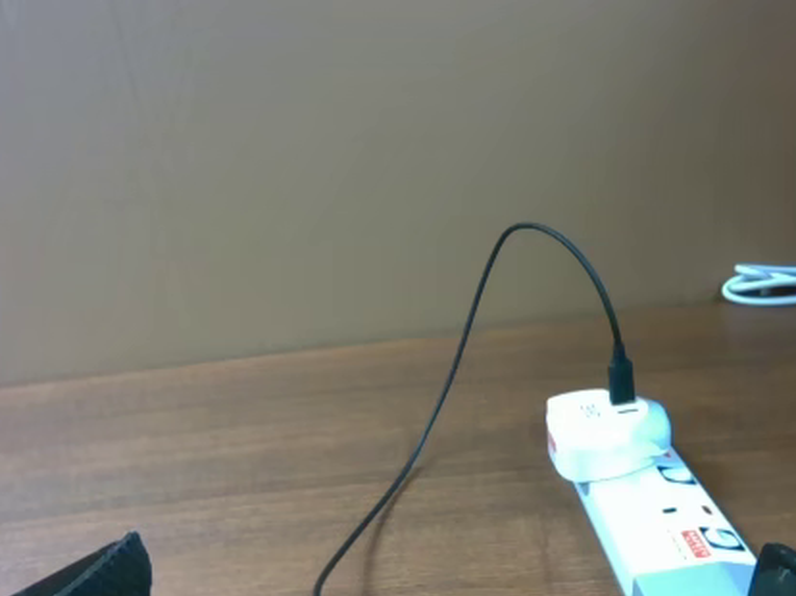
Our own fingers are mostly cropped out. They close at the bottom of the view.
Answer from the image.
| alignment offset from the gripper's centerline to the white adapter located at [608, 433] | Right: 0.088 m, down: 0.120 m |
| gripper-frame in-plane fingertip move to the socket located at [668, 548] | Right: 0.106 m, down: 0.146 m |
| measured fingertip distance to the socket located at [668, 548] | 0.244 m |
